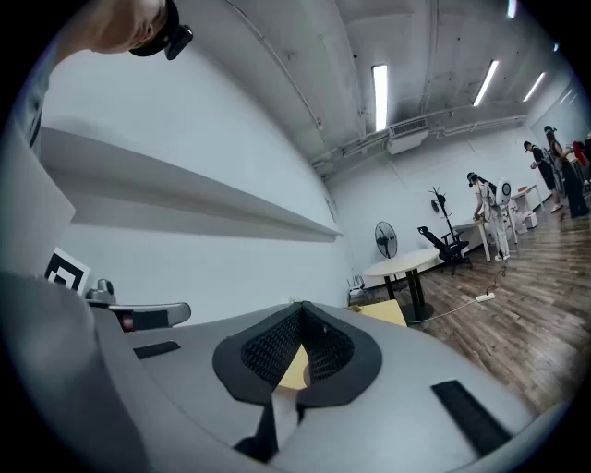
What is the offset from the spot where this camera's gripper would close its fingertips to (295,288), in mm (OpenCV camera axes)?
(-18, 333, 859)

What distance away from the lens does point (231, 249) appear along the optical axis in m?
0.590

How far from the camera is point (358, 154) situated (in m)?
3.130

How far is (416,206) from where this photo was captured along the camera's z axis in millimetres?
2574

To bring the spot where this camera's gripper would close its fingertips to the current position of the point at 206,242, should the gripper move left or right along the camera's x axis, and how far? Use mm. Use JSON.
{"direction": "left", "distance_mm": 358}

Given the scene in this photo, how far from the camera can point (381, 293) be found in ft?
8.300

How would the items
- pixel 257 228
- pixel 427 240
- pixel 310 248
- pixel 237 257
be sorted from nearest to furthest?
pixel 237 257
pixel 257 228
pixel 310 248
pixel 427 240

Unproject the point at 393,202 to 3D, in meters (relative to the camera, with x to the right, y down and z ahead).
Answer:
(2.177, -0.746, 2.821)

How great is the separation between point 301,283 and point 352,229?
8.296 ft

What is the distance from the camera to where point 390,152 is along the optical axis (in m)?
2.695

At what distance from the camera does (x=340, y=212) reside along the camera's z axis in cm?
337.3

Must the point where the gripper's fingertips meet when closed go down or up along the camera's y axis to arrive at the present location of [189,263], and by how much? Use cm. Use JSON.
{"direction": "down", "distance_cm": 4.6}

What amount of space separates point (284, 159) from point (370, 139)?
8.315 feet

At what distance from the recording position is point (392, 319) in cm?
50.8

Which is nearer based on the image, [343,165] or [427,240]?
[427,240]

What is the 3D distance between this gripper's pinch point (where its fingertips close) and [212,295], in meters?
0.482

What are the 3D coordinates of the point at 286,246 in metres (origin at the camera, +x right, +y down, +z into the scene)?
(-0.097, 0.085, 1.055)

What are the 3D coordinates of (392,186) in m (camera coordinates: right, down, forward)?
(2.209, -1.158, 2.841)

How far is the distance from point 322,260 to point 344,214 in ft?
6.449

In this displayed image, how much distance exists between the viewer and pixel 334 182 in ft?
11.465

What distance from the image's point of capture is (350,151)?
2693mm

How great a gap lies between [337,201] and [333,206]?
11.45 inches

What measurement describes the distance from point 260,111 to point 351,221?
2828 millimetres

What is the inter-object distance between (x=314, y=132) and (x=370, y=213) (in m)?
2.133

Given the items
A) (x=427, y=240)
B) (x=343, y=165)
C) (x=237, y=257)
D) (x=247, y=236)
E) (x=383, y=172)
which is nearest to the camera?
(x=237, y=257)

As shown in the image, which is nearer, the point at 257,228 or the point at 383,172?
the point at 257,228

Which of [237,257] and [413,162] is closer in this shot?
[237,257]
